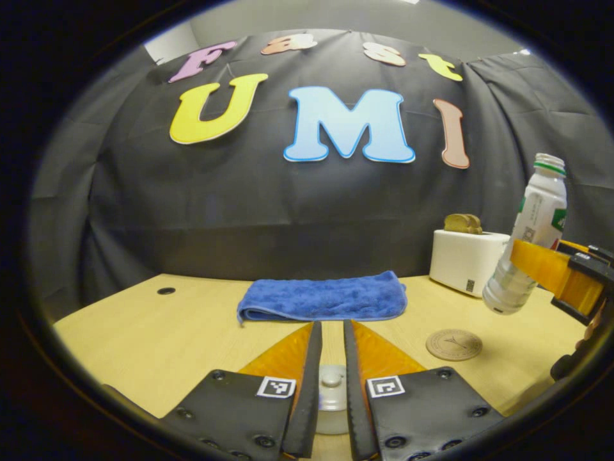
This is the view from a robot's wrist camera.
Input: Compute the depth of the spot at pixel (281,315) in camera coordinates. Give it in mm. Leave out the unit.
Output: 380
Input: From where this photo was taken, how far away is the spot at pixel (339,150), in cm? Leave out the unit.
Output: 57.3
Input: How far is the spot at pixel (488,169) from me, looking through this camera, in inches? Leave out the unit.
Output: 22.7
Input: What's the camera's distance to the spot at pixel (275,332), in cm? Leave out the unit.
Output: 33.9
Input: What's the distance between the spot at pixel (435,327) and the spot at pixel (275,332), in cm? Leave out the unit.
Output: 30.5
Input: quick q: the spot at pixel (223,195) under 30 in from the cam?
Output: yes
